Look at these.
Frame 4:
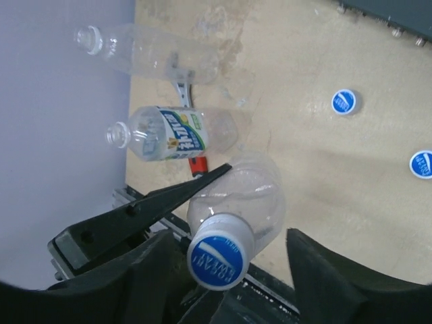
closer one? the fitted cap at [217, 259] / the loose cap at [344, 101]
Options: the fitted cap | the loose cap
the fitted cap
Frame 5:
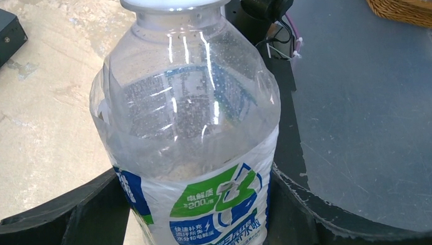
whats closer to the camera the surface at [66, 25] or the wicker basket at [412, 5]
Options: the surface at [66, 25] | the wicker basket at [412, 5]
the surface at [66, 25]
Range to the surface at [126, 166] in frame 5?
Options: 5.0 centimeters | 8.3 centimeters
8.3 centimeters
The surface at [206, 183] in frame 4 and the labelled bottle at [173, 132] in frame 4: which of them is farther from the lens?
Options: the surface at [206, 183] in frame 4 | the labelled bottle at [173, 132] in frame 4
the labelled bottle at [173, 132] in frame 4
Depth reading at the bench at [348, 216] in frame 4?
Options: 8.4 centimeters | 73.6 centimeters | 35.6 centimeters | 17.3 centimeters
35.6 centimeters
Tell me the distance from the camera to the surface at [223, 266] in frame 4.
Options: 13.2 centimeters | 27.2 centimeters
13.2 centimeters
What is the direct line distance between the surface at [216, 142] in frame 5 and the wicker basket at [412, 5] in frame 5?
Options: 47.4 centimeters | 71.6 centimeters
71.6 centimeters
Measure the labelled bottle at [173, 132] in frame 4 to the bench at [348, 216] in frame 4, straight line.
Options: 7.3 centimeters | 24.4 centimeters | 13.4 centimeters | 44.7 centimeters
24.4 centimeters
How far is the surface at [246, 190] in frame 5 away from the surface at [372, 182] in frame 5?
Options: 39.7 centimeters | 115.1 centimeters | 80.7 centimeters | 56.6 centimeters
39.7 centimeters
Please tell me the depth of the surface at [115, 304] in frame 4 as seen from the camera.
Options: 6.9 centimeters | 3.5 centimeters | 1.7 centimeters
6.9 centimeters
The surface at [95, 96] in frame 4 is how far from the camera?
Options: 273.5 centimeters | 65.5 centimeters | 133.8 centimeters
65.5 centimeters
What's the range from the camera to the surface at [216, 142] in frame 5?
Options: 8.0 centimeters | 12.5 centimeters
8.0 centimeters
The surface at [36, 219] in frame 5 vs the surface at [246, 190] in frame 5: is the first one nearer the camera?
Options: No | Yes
Yes
